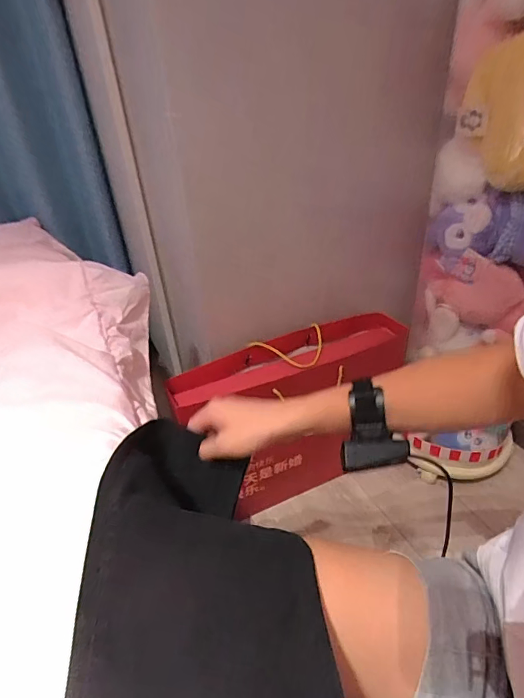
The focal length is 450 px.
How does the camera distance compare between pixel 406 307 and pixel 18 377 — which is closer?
pixel 18 377

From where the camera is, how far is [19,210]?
4.361 feet

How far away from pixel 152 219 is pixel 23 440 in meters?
0.666

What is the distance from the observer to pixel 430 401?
0.454 metres

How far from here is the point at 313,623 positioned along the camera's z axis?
0.317 m

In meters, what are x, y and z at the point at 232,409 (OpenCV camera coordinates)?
(-0.033, 0.071, 0.505)

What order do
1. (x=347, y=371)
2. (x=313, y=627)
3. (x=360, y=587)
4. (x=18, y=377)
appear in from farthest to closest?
(x=347, y=371) > (x=18, y=377) > (x=360, y=587) > (x=313, y=627)

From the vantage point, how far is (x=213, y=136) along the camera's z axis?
81.6cm

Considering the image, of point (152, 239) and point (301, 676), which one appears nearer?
point (301, 676)

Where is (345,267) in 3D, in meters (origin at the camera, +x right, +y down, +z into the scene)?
(0.206, -0.192, 1.123)

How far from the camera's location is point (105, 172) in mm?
1305

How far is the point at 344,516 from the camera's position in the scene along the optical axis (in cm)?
97.3

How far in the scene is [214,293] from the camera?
1.136 m

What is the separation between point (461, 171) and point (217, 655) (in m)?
0.786

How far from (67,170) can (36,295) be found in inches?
28.23

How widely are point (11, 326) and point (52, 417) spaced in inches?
8.96

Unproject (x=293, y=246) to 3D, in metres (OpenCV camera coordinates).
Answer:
(0.073, -0.226, 1.063)

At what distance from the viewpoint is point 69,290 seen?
72.2cm

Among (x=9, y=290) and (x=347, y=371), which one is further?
(x=347, y=371)

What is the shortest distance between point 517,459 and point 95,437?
0.970 metres

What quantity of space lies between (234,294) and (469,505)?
754 mm

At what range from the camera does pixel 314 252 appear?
1.078 metres

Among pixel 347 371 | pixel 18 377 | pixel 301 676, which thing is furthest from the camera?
pixel 347 371
